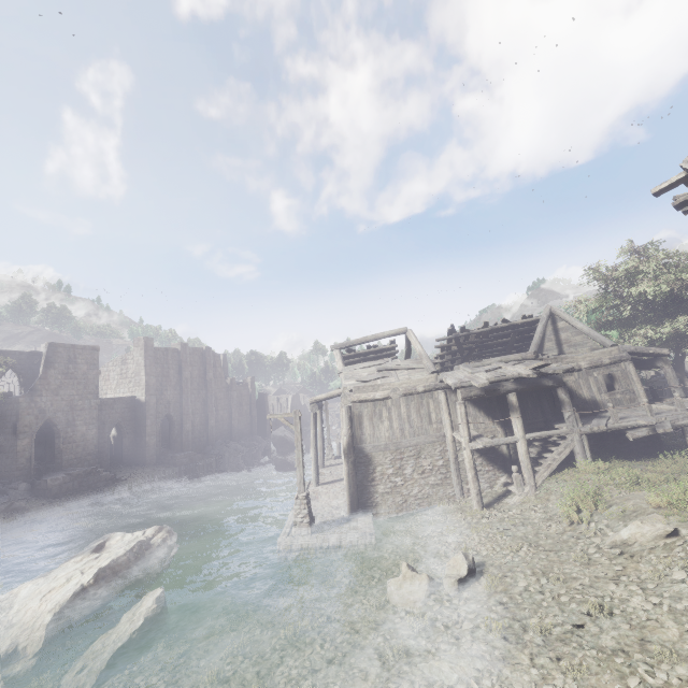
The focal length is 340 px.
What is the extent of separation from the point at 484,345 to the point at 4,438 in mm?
33842

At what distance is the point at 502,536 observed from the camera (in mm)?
11641

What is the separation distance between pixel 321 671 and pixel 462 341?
64.2ft

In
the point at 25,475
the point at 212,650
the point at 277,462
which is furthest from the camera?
the point at 277,462

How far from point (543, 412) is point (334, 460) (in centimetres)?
1668

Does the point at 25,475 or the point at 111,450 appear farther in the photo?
the point at 111,450

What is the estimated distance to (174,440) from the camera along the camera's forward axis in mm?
37594

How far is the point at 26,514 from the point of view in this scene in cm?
2033

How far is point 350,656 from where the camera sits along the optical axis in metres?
7.75

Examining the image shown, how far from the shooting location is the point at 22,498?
73.7ft

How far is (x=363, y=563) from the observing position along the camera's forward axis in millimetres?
12109

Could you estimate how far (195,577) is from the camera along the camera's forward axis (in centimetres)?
1322

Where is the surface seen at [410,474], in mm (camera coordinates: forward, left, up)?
(16656, -3201, -6324)

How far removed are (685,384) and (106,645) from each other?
31.6 metres

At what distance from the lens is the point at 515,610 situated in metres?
7.85

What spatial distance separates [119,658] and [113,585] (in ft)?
8.28

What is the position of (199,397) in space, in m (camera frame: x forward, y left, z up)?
(42.09, 17.69, -6.51)

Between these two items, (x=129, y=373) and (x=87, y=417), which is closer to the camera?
(x=87, y=417)

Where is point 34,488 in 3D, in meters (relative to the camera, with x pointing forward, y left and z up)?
(23.33, 20.96, -9.81)

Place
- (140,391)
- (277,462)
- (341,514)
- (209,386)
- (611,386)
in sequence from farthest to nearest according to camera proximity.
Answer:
(209,386), (277,462), (140,391), (611,386), (341,514)

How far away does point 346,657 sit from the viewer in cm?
777

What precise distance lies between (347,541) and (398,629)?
18.8 feet
